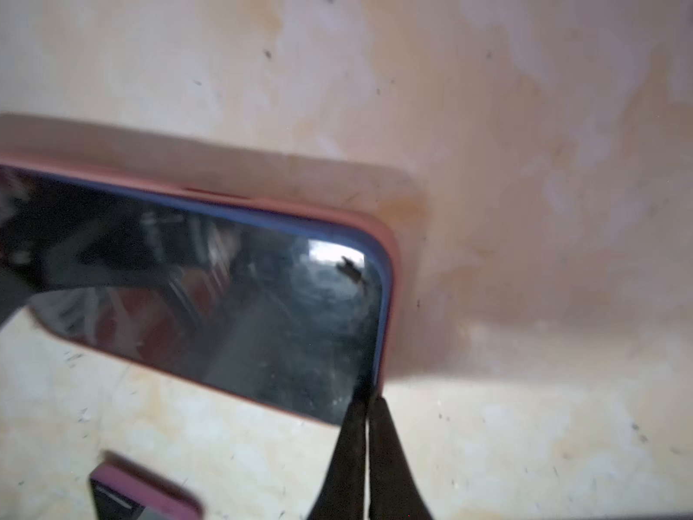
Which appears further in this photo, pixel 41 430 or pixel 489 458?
pixel 41 430

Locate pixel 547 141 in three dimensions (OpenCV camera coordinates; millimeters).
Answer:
(40, -22, 55)

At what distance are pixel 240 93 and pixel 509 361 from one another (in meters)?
0.094

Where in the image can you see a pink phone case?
(390, 279)

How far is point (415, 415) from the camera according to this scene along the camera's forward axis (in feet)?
0.321

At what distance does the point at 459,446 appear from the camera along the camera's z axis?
9.9 centimetres

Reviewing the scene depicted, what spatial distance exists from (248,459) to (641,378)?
15.3 centimetres

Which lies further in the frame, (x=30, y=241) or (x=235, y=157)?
(x=30, y=241)

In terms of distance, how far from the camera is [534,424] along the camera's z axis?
8.6 cm

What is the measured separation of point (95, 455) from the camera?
18.5 centimetres

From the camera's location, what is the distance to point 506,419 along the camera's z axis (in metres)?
0.088

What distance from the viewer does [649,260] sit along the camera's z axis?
0.058 metres

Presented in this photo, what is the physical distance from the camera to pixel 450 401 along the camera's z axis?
0.091 metres

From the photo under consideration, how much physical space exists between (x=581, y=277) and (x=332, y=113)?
67mm

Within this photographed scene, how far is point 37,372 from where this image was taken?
15.8 cm

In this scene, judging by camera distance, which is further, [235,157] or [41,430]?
[41,430]

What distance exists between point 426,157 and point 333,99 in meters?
0.023

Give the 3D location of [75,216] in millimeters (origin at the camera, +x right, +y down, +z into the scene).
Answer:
(-75, -11, 86)
